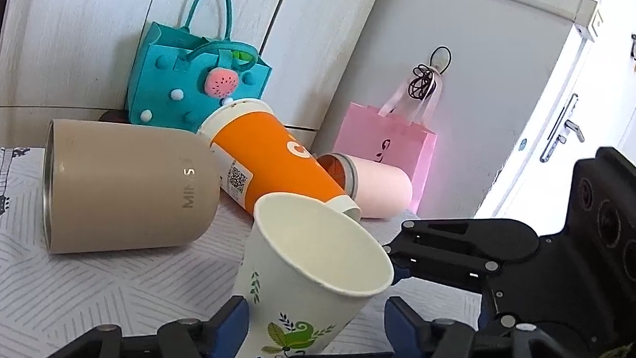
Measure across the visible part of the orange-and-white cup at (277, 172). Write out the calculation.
Real size ≈ 6.7 cm
Endpoints: (241, 205), (305, 148)
Size in pixels = √((305 − 241)² + (205 − 148)²) = 86 px
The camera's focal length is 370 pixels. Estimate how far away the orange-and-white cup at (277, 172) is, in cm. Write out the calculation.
Depth = focal length × real size / size in pixels = 370 × 6.7 / 86 = 28.8 cm
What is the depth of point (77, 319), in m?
0.157
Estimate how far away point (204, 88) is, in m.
0.730
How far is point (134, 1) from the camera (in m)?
0.689
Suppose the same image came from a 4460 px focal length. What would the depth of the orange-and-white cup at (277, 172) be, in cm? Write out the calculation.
Depth = focal length × real size / size in pixels = 4460 × 6.7 / 86 = 347.5 cm
